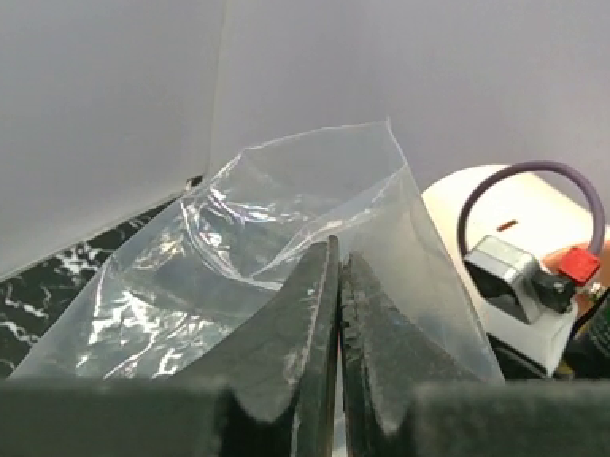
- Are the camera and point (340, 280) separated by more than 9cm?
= Yes.
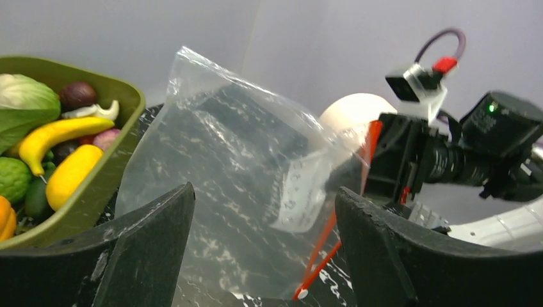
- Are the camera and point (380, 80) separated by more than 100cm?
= No.
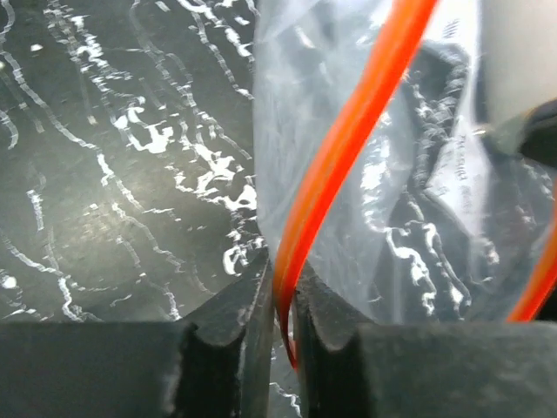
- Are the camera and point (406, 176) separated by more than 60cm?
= No.
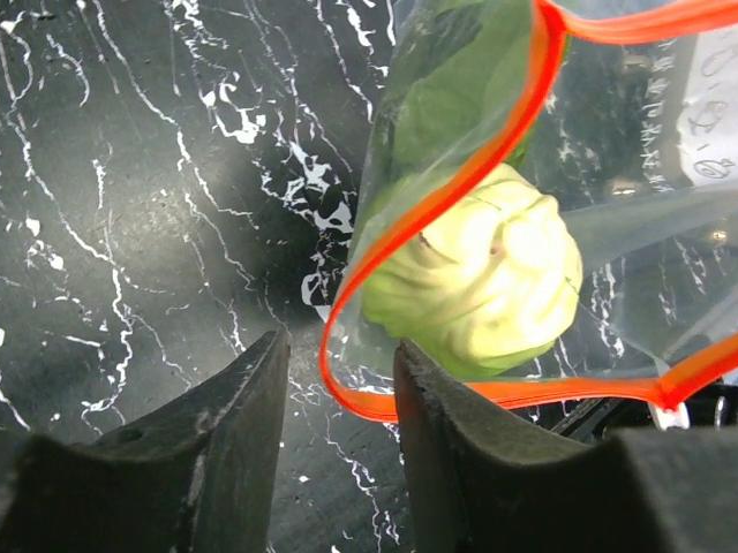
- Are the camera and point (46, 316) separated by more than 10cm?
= Yes.
